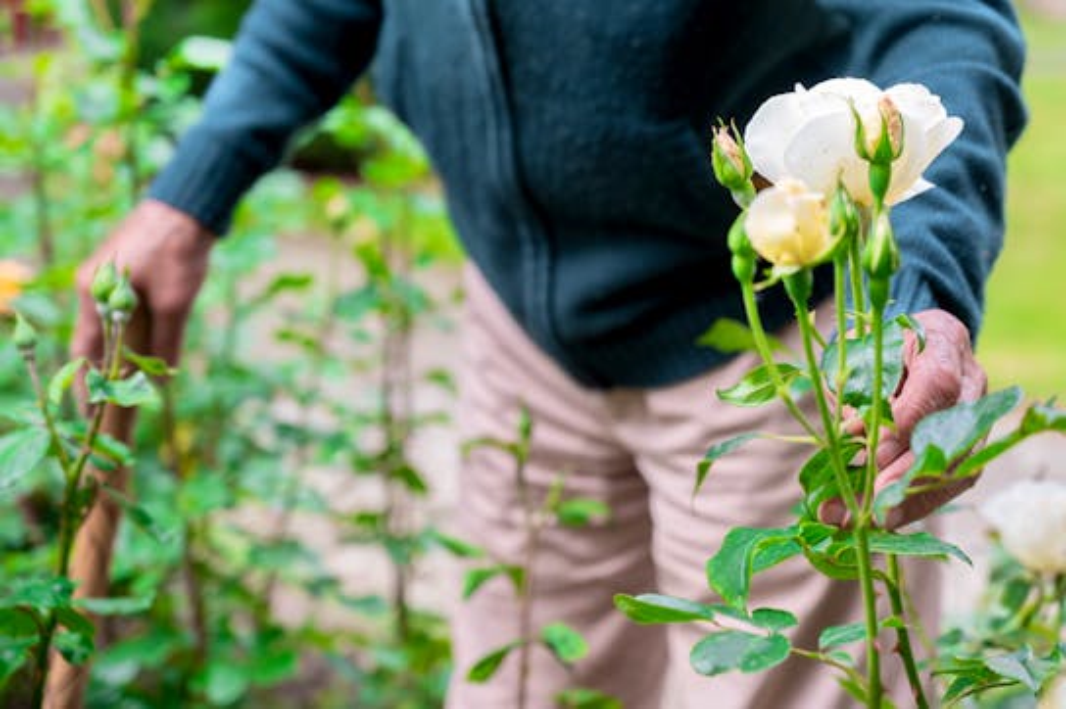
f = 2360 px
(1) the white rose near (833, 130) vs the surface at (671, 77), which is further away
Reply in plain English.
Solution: The surface at (671, 77) lies farther out.
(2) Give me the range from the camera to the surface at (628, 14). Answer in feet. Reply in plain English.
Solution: Around 5.1 ft.
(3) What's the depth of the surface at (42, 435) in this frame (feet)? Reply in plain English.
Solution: Approximately 4.3 ft.
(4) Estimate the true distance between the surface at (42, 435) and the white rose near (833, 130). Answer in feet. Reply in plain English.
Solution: I get 1.6 ft.
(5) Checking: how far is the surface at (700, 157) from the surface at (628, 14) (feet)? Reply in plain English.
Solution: Somewhere around 0.3 ft.
